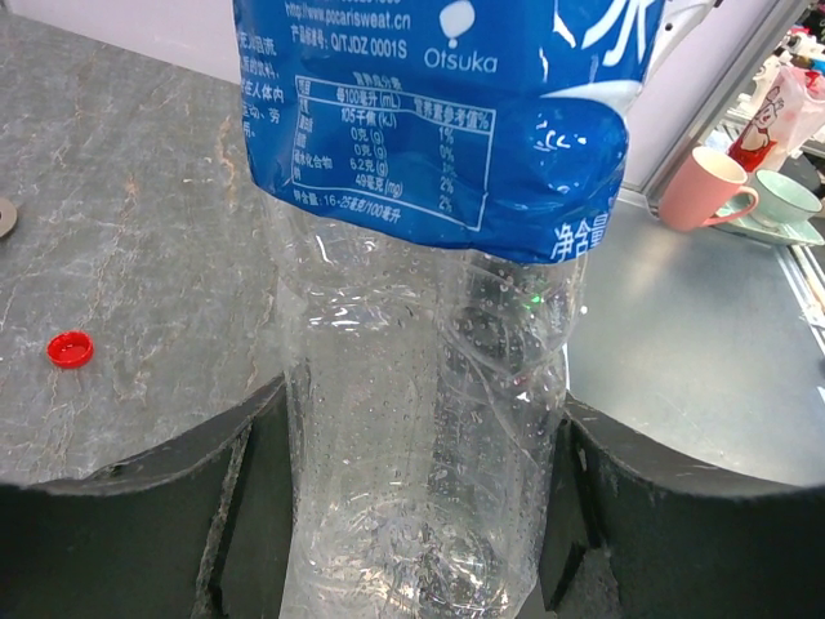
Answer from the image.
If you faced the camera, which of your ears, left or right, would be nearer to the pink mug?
left
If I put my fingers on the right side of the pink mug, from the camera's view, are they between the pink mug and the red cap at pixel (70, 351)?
no
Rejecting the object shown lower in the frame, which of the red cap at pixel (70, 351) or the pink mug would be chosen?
the pink mug
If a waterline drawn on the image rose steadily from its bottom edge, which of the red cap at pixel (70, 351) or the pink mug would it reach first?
the red cap
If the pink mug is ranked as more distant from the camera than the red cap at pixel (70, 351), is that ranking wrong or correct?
correct
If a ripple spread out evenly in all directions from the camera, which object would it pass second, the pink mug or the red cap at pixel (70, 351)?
the pink mug
